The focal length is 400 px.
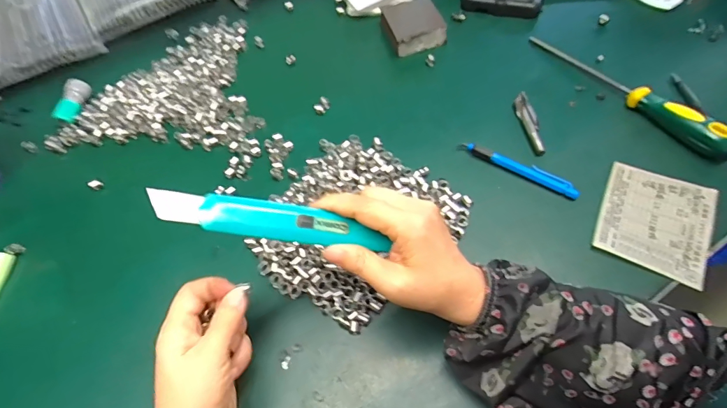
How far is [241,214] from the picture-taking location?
0.253 m

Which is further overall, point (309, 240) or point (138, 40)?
point (138, 40)

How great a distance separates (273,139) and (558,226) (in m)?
0.313

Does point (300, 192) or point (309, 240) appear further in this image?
point (300, 192)

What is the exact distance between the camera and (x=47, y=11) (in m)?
0.602

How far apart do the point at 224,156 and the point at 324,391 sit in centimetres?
27.5

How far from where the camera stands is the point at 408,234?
25.6cm

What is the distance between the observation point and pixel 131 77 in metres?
0.530

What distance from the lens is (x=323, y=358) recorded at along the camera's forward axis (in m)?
0.331

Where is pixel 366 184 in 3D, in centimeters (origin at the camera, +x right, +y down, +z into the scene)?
(0.3, -2.0, 41.2)

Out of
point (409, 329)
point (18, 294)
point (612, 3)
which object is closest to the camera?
point (409, 329)

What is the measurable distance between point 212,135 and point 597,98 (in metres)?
0.452

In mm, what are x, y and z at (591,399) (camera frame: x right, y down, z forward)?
(159, 137, 278)

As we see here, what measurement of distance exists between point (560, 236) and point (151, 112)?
485 mm

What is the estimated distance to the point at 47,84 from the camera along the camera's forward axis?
545mm

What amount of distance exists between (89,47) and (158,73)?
141 millimetres

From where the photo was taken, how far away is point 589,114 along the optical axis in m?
0.461

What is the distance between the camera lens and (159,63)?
0.544 metres

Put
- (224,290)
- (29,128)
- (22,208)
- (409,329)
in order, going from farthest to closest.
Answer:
(29,128) → (22,208) → (409,329) → (224,290)

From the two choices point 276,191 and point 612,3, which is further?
point 612,3

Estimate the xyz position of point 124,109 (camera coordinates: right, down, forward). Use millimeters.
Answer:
(-299, -119, 500)

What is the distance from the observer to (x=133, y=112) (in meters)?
0.496

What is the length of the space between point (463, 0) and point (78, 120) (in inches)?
21.40
